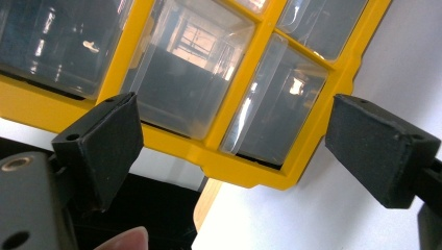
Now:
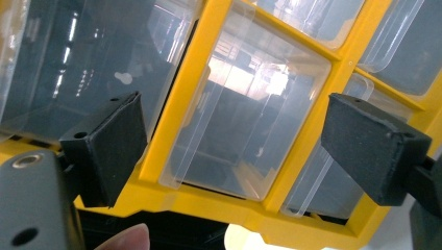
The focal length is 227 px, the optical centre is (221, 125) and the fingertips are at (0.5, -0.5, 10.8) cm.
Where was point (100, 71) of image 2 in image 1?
[71, 39]
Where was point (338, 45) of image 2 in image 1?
[262, 9]
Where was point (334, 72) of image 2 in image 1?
[257, 32]
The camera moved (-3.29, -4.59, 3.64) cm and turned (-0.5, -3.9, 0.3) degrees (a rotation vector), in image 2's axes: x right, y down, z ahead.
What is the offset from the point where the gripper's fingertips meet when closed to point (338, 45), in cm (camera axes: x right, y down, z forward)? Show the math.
In image 1: (262, 9)
Lens distortion: small
With the camera's turn undone = (262, 9) rotated by (0.5, 3.9, -0.3) degrees = (278, 4)
Shift in x = 278 − 338 = -60 px
Pixels from centre = 278 − 221 = 57 px
Depth = (focal length × move right − pixels from centre × move ahead) ÷ shift = (227 × (-3.29) − 57 × 3.64) ÷ (-60) = (-746.83 − 207.48) ÷ (-60) = -954.31 ÷ (-60) = 15.9 cm
Right of the camera = (x − centre x) × depth ÷ focal length = (338 − 221) × 15.9 ÷ 227 = 8.2 cm
Down from the camera = (y − centre y) × depth ÷ focal length = (45 − 125) × 15.9 ÷ 227 = -5.6 cm
Offset = (right, down, depth) − fingertips = (8.2, -5.6, 15.9) − (0.5, -0.5, 10.8) = (7.7, -5.1, 5.1) cm
Would the fingertips close on that exact spot? no
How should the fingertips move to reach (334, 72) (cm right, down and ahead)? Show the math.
In image 1: (257, 32)
Lens distortion: small
With the camera's turn undone = (257, 32) rotated by (0.5, 3.9, -0.3) degrees = (273, 28)
Shift in x = 273 − 334 = -61 px
Pixels from centre = 273 − 221 = 52 px
Depth = (focal length × move right − pixels from centre × move ahead) ÷ shift = (227 × (-3.29) − 52 × 3.64) ÷ (-61) = (-746.83 − 189.28) ÷ (-61) = -936.11 ÷ (-61) = 15.3 cm
Right of the camera = (x − centre x) × depth ÷ focal length = (334 − 221) × 15.3 ÷ 227 = 7.6 cm
Down from the camera = (y − centre y) × depth ÷ focal length = (72 − 125) × 15.3 ÷ 227 = -3.6 cm
Offset = (right, down, depth) − fingertips = (7.6, -3.6, 15.3) − (0.5, -0.5, 10.8) = (7.1, -3.1, 4.5) cm
Would the fingertips close on that exact spot? no
